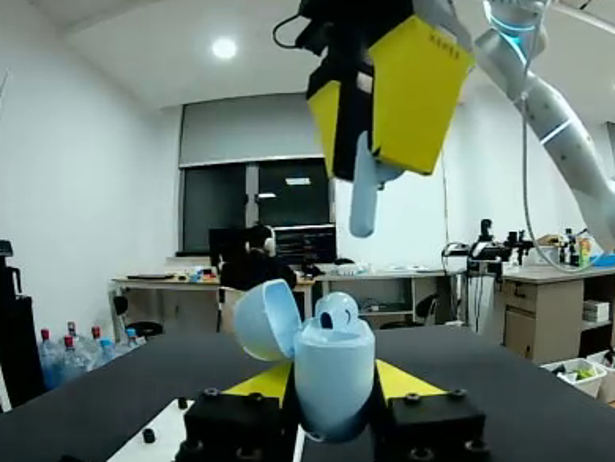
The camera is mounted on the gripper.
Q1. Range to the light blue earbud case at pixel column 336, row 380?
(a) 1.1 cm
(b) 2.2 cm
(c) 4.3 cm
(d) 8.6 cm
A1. d

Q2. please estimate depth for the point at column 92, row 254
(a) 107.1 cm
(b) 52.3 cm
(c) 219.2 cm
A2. c

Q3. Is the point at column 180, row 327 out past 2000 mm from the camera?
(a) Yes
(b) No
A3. a

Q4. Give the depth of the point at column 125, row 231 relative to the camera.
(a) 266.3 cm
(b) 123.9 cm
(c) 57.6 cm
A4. a

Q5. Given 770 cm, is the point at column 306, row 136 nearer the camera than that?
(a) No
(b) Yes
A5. b

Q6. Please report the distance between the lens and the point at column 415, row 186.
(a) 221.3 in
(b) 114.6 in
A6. b

